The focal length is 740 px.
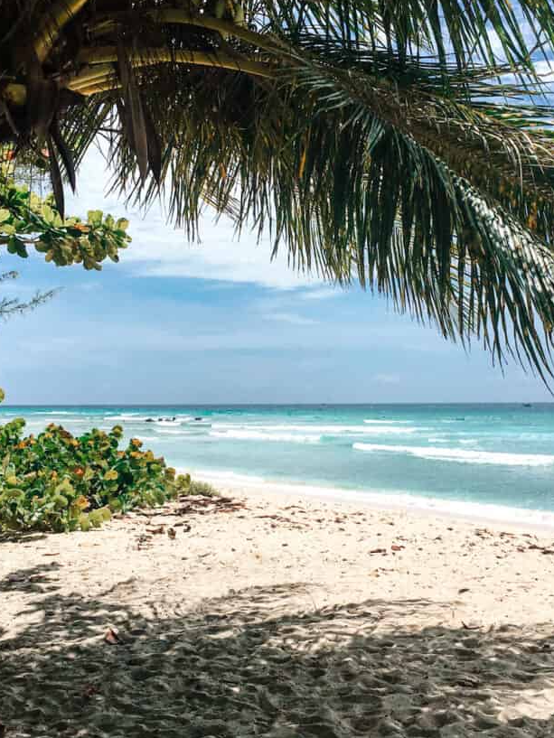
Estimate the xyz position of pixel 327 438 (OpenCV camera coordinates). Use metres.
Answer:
(2.14, 2.94, 31.42)

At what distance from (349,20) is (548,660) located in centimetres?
287

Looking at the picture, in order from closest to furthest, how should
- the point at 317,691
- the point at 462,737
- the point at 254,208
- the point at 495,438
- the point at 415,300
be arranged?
the point at 462,737, the point at 317,691, the point at 415,300, the point at 254,208, the point at 495,438

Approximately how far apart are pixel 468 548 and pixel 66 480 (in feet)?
11.6

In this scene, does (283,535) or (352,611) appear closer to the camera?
(352,611)

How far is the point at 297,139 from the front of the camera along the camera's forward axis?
3622 mm

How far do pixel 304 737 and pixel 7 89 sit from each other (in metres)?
2.46

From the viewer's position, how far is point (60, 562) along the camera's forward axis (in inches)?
207

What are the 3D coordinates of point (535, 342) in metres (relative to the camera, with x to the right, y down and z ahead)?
(0.93, -0.09, 2.67)

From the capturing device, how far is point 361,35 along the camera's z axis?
3332 mm

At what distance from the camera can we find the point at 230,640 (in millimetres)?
3602

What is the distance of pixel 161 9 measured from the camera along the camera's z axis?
290cm

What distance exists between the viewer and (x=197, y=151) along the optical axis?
4076 millimetres

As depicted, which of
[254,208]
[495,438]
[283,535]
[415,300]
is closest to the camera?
[415,300]

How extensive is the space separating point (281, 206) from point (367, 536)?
3.48 metres

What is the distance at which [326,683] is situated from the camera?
3.01 metres

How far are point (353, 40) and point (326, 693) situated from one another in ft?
9.24

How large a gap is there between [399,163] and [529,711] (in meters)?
2.14

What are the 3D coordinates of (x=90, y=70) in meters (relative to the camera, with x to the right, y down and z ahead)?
(-0.74, -1.19, 2.96)

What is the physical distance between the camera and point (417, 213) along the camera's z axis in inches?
119

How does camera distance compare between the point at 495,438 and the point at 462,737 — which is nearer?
the point at 462,737

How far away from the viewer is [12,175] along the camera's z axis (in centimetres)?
469

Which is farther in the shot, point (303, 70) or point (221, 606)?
point (221, 606)
